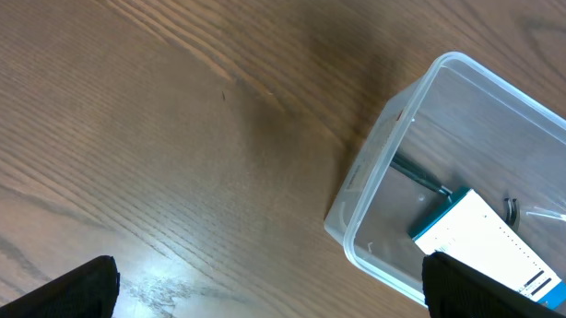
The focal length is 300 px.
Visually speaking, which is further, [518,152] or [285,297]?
[518,152]

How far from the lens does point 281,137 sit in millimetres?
311

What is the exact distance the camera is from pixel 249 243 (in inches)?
11.72

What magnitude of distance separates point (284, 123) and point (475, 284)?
25.4 cm

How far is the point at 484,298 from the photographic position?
0.224ft

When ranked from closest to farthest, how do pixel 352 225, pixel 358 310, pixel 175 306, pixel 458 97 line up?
pixel 352 225 < pixel 175 306 < pixel 358 310 < pixel 458 97

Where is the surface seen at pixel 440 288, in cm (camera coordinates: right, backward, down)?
(4.5, -8.6, 3.8)

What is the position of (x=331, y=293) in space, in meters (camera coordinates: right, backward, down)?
(0.050, -0.306, 0.139)

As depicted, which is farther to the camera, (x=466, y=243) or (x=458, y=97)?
(x=458, y=97)

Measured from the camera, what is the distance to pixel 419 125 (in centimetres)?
33.6

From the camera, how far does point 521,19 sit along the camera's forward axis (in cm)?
36.8

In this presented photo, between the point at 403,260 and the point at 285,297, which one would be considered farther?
the point at 403,260

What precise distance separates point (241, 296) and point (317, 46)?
0.888 ft

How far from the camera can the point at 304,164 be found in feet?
1.025

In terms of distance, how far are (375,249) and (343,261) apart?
0.124 feet

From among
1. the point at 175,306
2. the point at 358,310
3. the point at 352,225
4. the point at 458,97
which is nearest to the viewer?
the point at 352,225

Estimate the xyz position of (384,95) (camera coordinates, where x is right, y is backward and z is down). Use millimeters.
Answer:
(113, -332, -70)

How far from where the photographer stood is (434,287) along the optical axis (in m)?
0.089

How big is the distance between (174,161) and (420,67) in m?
0.289

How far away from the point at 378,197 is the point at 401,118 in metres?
0.123

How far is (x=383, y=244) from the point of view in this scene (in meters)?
0.319

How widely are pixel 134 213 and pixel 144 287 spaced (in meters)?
0.070

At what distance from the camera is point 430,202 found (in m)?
0.330
